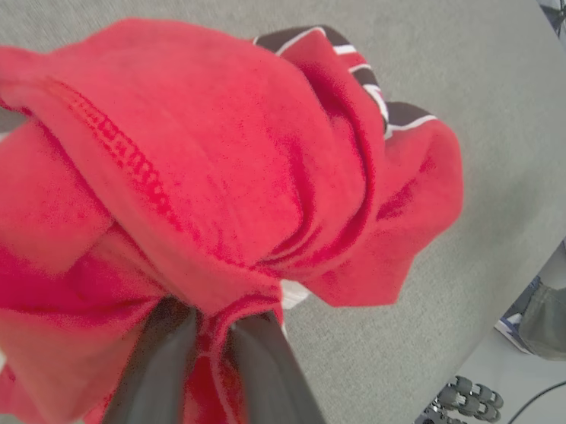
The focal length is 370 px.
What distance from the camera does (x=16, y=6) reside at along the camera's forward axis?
0.19 m

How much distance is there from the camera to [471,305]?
332 millimetres

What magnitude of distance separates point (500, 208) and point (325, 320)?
21.5 centimetres

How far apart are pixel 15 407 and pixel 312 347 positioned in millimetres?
171

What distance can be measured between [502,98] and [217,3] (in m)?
0.30

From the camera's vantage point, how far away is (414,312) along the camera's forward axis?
298 millimetres

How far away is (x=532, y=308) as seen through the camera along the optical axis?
89.9cm

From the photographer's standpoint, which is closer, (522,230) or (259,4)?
(259,4)

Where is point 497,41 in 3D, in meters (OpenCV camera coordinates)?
(0.218, -0.175, 0.423)

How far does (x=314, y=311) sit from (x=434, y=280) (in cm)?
11.8

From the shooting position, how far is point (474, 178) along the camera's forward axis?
0.36 m

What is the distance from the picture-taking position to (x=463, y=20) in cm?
39.8

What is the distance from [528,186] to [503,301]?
0.12 meters

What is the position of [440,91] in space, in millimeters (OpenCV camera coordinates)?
(135, -104, 352)

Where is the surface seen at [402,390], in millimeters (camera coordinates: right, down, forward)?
(86, 131, 281)

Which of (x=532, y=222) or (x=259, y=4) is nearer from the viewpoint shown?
(x=259, y=4)

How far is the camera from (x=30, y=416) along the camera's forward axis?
15.0 centimetres

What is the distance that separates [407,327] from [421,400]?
0.06 m

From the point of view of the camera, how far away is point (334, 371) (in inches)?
9.95

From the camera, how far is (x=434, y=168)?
0.465 feet
